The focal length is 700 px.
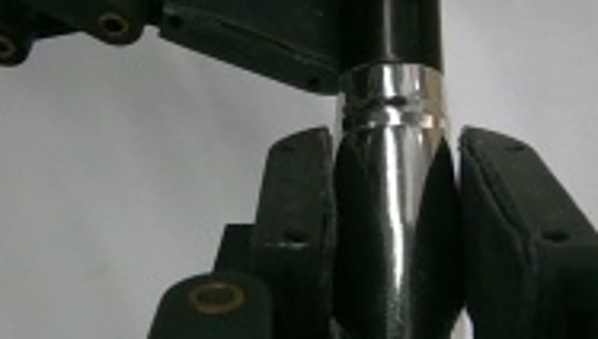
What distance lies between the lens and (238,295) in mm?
68

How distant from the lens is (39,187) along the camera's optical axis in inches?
8.30

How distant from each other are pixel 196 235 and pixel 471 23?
0.101 meters

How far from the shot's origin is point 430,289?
0.263ft

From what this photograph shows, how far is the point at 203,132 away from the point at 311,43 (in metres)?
0.089

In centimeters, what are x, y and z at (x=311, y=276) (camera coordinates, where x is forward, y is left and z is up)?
(7.2, -0.1, -1.1)

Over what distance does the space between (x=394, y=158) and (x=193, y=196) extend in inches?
5.05

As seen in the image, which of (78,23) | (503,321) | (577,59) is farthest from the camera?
(577,59)

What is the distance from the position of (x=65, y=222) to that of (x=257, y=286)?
0.504ft

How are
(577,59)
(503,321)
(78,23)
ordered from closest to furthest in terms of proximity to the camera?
(503,321)
(78,23)
(577,59)

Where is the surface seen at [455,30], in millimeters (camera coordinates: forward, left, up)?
(199, -46, 41)

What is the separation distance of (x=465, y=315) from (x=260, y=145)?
0.403 feet

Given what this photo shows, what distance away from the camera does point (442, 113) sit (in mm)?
88

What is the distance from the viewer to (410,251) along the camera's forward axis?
8.1 centimetres

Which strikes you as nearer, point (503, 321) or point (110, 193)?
point (503, 321)

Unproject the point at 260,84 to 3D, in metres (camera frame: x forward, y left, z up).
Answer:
(0.205, 0.011, 0.025)

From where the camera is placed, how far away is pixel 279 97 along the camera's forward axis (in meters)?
0.204

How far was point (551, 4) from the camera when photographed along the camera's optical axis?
19.6 cm

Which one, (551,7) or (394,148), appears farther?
(551,7)

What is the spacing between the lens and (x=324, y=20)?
0.128 metres

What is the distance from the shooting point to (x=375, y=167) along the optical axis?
84 millimetres

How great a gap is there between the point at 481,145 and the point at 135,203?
0.456 ft

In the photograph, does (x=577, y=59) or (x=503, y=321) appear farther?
(x=577, y=59)
